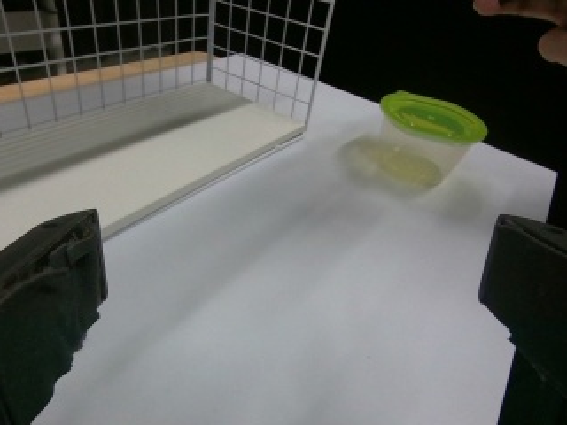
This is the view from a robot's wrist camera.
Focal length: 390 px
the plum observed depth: Plum not found
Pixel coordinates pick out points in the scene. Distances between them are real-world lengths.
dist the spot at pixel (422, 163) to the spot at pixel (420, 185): 28 millimetres
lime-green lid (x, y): (424, 133)
